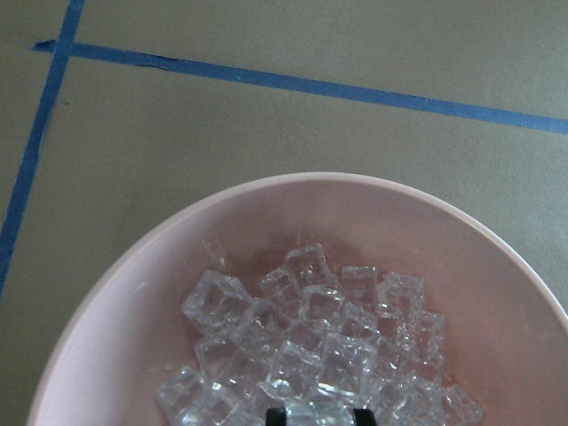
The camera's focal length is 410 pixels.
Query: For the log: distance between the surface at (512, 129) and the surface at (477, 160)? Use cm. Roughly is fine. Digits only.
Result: 4
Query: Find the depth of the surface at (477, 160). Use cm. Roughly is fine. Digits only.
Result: 28
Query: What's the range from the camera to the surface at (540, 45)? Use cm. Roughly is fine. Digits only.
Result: 30
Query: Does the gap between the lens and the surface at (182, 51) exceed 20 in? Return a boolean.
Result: False
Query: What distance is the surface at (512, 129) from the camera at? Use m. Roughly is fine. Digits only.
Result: 0.28
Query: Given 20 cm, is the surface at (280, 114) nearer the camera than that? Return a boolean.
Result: False
